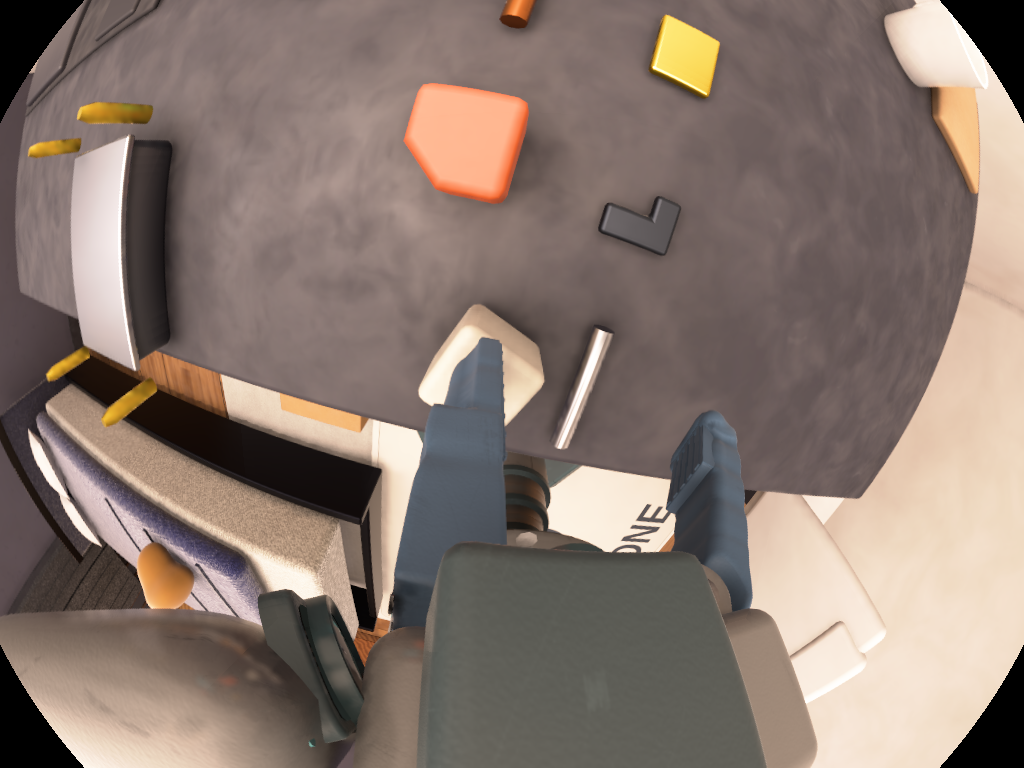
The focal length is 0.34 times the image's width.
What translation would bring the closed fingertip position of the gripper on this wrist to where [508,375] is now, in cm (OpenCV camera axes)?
(0.6, 0.0, 1.6)

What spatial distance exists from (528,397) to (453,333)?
0.053m

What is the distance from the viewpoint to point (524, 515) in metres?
0.560

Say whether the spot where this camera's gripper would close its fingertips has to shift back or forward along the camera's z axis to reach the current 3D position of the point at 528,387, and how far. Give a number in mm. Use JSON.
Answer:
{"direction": "forward", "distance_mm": 19}

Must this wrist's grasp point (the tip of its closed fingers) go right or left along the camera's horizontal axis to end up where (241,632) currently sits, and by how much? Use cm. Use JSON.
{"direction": "left", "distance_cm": 2.4}

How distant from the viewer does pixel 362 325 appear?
0.206m

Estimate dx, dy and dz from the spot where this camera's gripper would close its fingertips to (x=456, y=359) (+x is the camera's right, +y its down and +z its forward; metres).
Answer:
(-0.019, -0.007, 0.012)

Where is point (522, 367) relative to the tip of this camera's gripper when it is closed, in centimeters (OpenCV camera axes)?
(1.2, -0.3, 1.5)

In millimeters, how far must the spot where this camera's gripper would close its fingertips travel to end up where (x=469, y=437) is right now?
69

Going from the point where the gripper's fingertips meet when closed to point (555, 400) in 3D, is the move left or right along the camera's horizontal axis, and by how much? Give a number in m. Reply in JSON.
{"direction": "right", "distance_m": 0.037}

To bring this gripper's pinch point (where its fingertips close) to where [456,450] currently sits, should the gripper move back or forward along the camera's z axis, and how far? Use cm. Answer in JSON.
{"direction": "back", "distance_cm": 7.0}

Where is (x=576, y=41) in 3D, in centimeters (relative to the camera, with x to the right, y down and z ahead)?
(3.6, -19.3, 12.5)

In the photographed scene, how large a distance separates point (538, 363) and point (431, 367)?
5.6 centimetres

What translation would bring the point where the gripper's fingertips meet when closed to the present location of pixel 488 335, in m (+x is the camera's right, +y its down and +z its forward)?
(-0.004, -0.018, 0.011)

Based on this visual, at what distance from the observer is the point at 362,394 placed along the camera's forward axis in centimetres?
22.9

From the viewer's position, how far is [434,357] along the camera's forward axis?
0.668ft

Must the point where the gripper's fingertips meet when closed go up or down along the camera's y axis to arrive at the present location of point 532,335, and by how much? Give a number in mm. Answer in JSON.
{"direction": "up", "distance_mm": 25}

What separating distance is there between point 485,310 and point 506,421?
0.062m

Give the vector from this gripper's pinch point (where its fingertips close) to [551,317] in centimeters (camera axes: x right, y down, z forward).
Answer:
(3.1, -3.5, 5.4)

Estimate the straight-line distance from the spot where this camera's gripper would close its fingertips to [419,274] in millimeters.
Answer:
86
